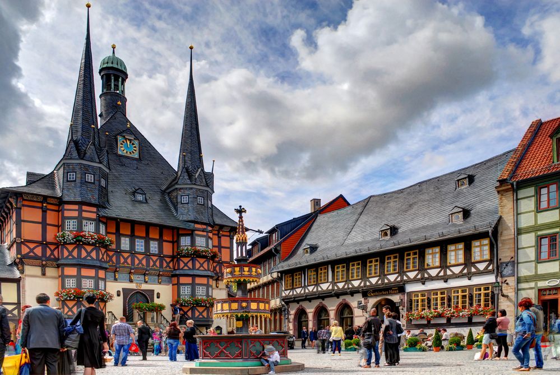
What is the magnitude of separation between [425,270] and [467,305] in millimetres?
3249

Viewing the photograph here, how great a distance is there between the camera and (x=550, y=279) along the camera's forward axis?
89.1ft

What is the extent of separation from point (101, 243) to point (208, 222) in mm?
8252

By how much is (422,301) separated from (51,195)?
21.7 m

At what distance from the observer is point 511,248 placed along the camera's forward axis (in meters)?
28.6

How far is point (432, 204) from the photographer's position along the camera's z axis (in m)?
35.7

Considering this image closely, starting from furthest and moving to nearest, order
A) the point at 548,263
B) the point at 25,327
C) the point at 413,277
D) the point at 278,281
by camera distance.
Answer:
1. the point at 278,281
2. the point at 413,277
3. the point at 548,263
4. the point at 25,327

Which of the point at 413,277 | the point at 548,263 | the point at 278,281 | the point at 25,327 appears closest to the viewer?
the point at 25,327

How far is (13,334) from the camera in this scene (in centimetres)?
2830

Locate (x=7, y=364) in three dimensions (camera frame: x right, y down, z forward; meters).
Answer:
(-4.38, 2.85, 10.59)

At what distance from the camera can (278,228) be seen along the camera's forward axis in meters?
48.9

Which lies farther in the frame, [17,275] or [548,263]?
[17,275]

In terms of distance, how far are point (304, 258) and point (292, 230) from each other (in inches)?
281

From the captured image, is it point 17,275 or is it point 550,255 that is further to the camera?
point 17,275

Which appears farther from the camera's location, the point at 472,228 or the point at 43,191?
the point at 43,191

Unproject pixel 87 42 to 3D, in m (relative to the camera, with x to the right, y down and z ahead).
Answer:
(-12.89, -9.73, 44.12)

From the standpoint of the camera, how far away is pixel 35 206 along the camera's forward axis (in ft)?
124

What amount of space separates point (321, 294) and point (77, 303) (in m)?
14.1

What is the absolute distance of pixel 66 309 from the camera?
121ft

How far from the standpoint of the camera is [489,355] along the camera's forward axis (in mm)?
18297

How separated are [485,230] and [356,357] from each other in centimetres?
973

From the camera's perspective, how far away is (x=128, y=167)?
45.7 m

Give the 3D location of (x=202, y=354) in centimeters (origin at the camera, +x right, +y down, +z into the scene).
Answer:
(-194, 419, 1650)
